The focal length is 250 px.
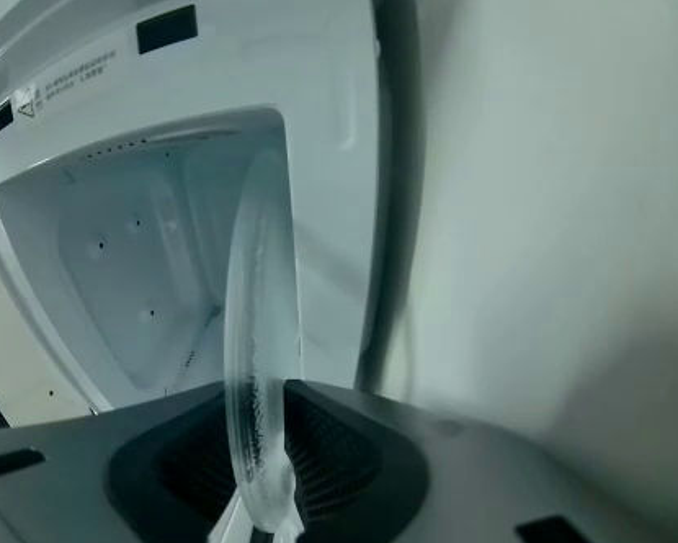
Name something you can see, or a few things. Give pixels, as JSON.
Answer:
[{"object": "small printed label", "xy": [62, 84]}]

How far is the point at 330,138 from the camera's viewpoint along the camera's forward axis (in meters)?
0.072

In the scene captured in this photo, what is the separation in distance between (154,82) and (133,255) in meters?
0.241

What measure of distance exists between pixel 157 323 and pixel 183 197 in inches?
7.23

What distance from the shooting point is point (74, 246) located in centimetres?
12.0

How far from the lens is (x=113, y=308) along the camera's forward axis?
0.172 m

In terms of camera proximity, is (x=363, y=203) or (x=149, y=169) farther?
(x=149, y=169)

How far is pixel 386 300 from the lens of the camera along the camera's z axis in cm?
13.1

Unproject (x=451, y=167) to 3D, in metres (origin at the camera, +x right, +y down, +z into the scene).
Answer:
(0.037, -0.032, 0.075)

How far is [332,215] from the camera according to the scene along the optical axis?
8.5cm

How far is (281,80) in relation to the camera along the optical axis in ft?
0.201

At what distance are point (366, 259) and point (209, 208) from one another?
0.315 m

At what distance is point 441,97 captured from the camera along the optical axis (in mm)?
70

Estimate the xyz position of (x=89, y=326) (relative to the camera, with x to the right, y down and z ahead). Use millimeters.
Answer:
(-197, 47, 131)

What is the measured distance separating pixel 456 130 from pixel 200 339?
0.391 m

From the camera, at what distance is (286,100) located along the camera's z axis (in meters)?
0.064

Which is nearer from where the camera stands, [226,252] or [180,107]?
[180,107]

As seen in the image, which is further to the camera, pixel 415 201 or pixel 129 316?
pixel 129 316
